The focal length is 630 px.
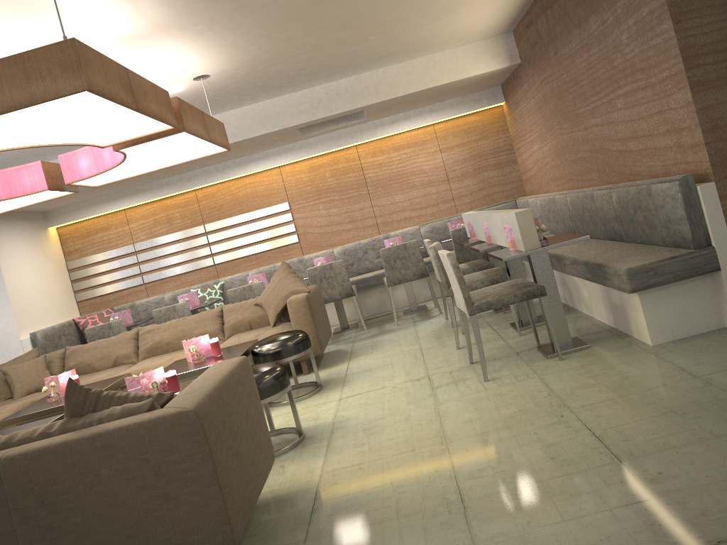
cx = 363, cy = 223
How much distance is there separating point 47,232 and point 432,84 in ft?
16.0

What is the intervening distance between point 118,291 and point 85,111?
5.24 m

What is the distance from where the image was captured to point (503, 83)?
7.17 meters

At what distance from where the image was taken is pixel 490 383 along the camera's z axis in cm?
351

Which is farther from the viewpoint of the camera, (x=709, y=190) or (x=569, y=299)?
(x=569, y=299)

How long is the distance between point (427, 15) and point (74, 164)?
2.91 metres

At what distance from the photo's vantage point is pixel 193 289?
7.49 meters

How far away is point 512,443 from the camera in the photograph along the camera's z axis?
2634 mm

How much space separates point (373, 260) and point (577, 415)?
4.76 m

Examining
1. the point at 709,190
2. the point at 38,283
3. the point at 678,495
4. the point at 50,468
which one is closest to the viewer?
the point at 678,495

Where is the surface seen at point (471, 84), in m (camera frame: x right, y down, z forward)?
(1.16, -1.49, 6.71)

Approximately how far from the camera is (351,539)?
2.20 m

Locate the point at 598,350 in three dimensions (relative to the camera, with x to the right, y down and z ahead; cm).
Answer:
(134, 73, 358)

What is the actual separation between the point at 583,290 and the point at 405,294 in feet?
9.57

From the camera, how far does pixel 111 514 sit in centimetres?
204

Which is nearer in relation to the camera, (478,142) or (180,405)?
(180,405)

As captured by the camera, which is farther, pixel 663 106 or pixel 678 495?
pixel 663 106

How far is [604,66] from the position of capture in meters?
4.26

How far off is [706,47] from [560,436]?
2154mm

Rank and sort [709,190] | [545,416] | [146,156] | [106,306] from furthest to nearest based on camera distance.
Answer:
[106,306] → [146,156] → [709,190] → [545,416]

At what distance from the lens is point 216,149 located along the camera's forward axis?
4.89m

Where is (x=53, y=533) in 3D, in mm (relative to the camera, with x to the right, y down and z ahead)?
(-1011, 1012, 2048)

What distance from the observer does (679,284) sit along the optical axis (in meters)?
3.40
